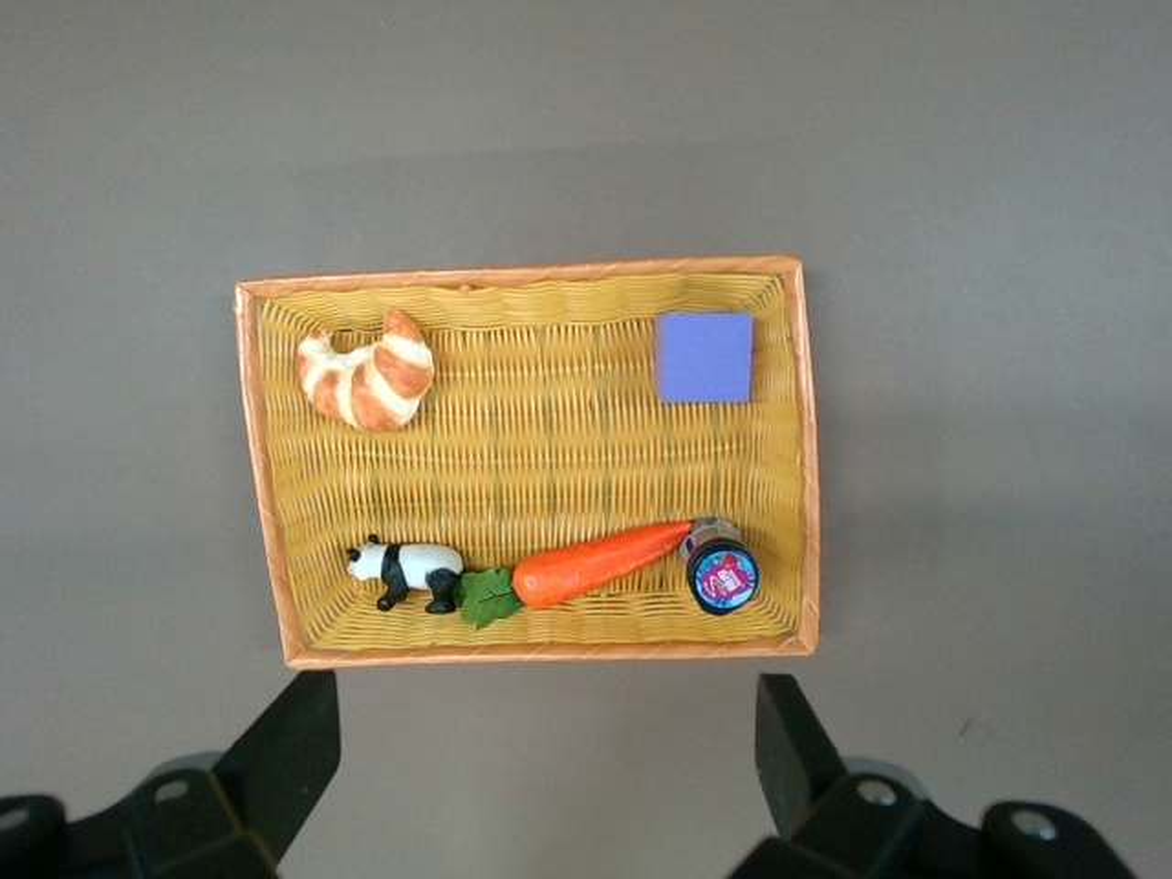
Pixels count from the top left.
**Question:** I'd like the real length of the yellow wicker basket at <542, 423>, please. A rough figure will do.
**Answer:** 40 cm

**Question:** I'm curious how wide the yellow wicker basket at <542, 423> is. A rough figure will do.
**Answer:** 28 cm

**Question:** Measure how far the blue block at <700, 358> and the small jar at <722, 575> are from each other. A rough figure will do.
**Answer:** 15 cm

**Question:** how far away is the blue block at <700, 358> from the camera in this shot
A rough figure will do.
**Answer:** 49 cm

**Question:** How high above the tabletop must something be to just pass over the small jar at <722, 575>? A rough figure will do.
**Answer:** 9 cm

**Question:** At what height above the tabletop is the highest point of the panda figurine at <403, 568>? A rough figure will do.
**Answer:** 4 cm

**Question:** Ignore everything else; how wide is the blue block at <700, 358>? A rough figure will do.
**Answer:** 6 cm

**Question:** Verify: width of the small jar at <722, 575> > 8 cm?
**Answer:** nope

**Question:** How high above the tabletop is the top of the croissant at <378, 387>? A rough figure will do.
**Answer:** 5 cm

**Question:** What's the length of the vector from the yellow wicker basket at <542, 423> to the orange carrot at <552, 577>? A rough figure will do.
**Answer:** 12 cm

